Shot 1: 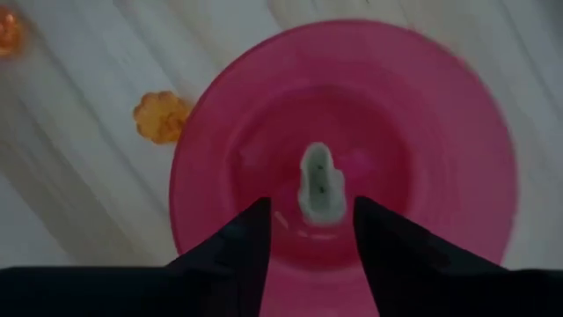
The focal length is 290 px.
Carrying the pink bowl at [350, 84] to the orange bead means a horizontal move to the left in the frame.
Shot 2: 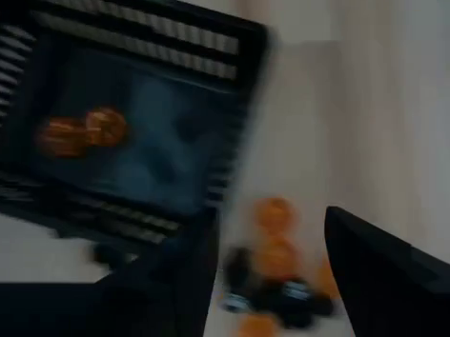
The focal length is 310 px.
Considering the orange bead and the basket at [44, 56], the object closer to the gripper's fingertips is the orange bead.
